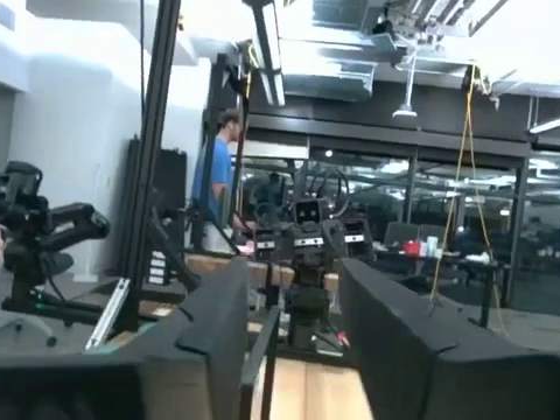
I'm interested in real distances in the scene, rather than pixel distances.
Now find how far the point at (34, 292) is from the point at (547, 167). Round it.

Looks like 5.5m.

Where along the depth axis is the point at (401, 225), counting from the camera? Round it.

It's about 4.6m away.

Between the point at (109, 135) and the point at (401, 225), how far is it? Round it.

Close to 3.4m.

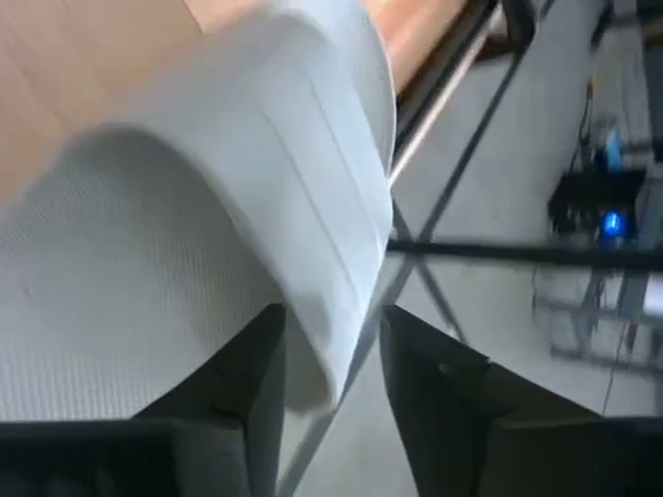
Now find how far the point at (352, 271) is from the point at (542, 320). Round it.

Looks like 3.3m.

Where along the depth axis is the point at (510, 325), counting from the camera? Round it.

It's about 2.7m away.

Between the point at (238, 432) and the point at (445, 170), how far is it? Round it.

Close to 2.2m.

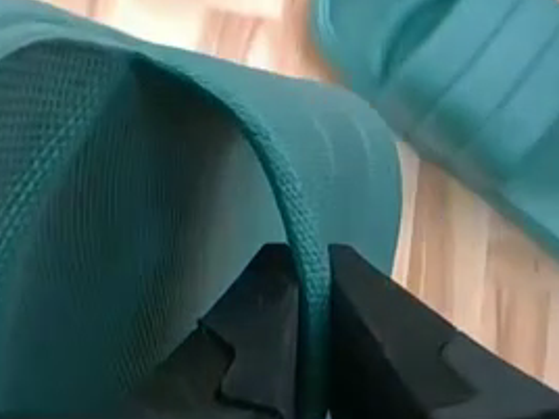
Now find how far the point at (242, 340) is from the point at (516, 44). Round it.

Looks like 0.3m.

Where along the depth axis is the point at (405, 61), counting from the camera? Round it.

It's about 0.3m away.

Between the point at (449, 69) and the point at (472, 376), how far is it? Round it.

Close to 0.3m.

